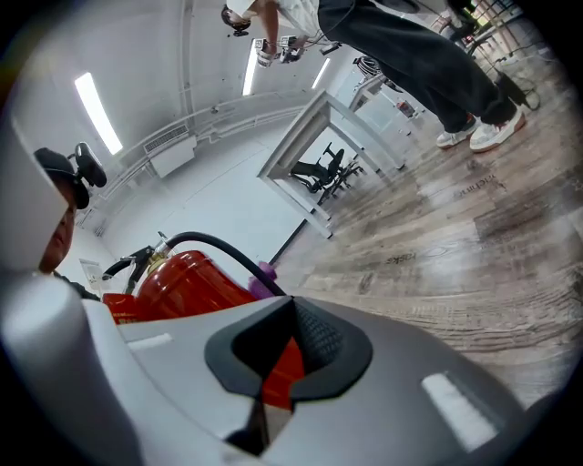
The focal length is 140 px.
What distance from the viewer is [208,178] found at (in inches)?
97.03

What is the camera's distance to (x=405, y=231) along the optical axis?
394mm

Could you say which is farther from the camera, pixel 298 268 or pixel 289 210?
pixel 289 210

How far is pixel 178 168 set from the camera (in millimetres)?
2245

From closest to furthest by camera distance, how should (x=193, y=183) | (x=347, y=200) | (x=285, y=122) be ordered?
(x=347, y=200) → (x=193, y=183) → (x=285, y=122)

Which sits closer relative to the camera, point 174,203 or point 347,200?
point 347,200

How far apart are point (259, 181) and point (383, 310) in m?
3.07

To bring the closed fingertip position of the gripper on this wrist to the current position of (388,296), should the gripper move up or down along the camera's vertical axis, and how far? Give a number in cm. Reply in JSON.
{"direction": "down", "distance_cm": 11.9}

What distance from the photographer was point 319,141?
3.93m

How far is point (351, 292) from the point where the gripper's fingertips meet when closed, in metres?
0.41

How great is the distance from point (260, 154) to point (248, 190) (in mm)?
1144

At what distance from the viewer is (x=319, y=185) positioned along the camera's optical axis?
3011 mm

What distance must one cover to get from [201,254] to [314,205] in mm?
1365

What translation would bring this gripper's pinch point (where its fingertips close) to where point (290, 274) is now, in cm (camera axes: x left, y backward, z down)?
(3.9, -106.7, 33.8)

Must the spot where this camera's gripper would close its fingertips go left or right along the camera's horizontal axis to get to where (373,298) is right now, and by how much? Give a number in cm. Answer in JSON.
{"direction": "right", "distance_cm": 22.5}

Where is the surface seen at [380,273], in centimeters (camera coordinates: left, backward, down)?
(-26.3, -37.8, 13.5)

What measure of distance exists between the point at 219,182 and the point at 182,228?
3.800 feet

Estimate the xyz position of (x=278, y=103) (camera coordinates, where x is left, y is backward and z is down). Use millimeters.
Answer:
(541, -3450, -4018)

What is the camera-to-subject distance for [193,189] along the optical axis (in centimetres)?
229.0

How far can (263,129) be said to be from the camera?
3434 mm

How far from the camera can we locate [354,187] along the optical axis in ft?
5.07

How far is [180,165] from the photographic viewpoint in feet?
7.08

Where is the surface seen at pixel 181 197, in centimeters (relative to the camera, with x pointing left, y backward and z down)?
(216.8, -216.3, -62.6)

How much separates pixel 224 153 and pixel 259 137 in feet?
3.62

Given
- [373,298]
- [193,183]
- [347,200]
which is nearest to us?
[373,298]

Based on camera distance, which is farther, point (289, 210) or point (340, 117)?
point (340, 117)

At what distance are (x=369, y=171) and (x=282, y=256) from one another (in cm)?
177.0
